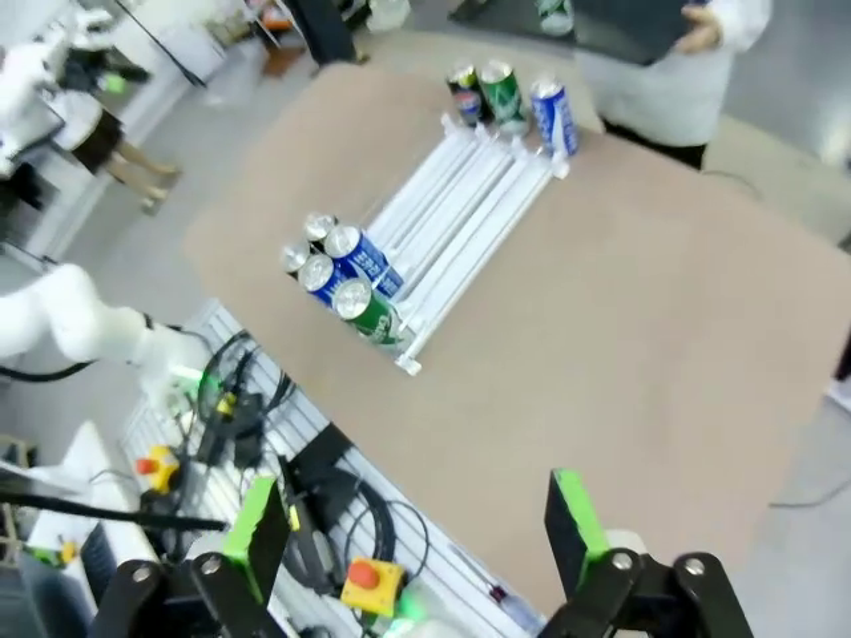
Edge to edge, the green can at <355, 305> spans 5 cm.
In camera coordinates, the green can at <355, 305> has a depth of 55 cm.
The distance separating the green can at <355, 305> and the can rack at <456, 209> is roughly 26 cm.
